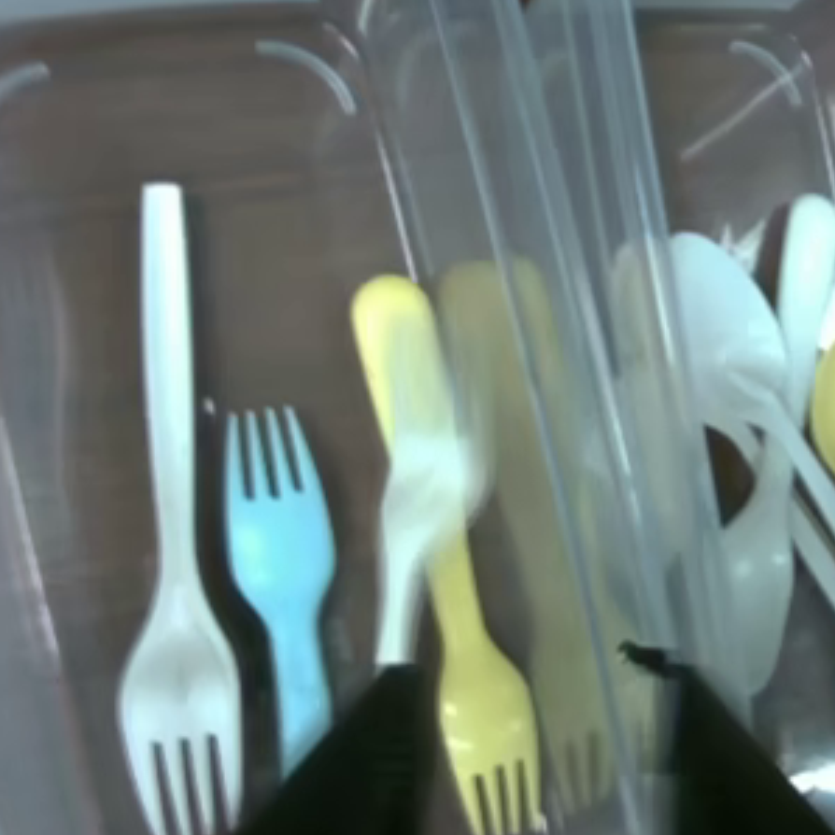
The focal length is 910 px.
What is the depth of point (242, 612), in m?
0.239
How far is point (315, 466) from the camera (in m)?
0.249
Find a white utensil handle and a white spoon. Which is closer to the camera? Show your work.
White utensil handle: at (163, 203), depth ≈ 23.7 cm
White spoon: at (735, 354), depth ≈ 27.1 cm
Compare the depths: 23.7 < 27.1
Answer: white utensil handle
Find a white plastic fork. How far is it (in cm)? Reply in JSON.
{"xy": [183, 679], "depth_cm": 22.6}
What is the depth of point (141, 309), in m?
0.239
